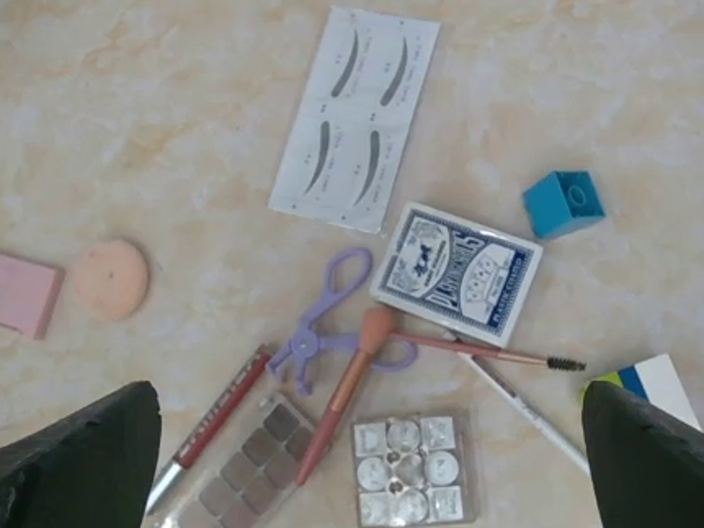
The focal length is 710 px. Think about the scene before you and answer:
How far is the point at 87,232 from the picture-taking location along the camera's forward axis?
52.2 cm

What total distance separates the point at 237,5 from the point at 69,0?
0.145m

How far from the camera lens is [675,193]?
1.383 ft

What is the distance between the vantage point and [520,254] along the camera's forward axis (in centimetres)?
41.8

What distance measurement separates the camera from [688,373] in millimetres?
397

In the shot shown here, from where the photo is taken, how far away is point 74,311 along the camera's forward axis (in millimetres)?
510

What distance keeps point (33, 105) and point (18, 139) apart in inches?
1.14

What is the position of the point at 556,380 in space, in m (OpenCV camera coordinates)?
(0.123, 0.070, 0.415)

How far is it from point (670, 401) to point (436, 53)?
0.886ft

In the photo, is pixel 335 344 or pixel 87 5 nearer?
pixel 335 344

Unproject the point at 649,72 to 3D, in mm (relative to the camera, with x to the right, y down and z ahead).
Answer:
(189, -121, 443)

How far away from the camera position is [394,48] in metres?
0.490

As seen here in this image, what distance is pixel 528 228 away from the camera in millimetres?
440

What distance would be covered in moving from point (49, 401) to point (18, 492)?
0.447 m

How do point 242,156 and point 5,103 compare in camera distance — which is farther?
point 5,103

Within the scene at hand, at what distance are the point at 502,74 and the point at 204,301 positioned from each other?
0.821 ft

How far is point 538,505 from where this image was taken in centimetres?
40.2

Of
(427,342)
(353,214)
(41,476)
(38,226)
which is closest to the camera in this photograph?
(41,476)

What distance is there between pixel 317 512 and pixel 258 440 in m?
0.058

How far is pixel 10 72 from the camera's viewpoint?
57.2 centimetres

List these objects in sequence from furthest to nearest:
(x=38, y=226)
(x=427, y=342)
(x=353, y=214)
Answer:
(x=38, y=226), (x=353, y=214), (x=427, y=342)

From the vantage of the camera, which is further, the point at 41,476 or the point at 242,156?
the point at 242,156

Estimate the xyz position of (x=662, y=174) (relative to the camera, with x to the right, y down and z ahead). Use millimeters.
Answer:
(191, -55, 426)
